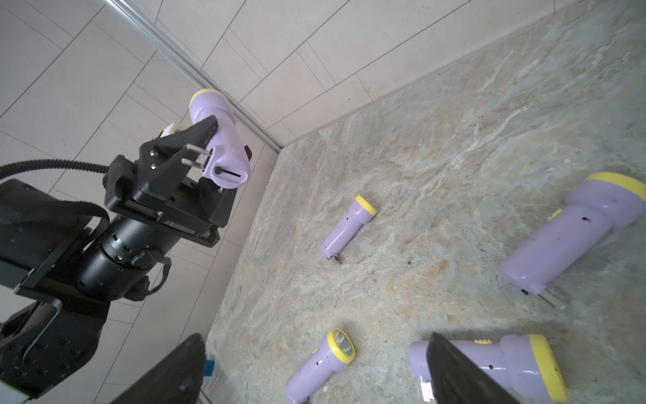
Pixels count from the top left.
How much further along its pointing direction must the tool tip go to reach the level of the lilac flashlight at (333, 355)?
5.4 inches
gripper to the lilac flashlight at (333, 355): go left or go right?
Right
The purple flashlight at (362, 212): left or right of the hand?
Right
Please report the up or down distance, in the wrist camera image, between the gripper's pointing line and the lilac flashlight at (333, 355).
Down 8.5 inches
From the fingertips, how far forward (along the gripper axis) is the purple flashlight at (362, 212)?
11.7 inches
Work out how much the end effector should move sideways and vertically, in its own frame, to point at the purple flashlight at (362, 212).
Right 3.3 inches and down 3.5 inches
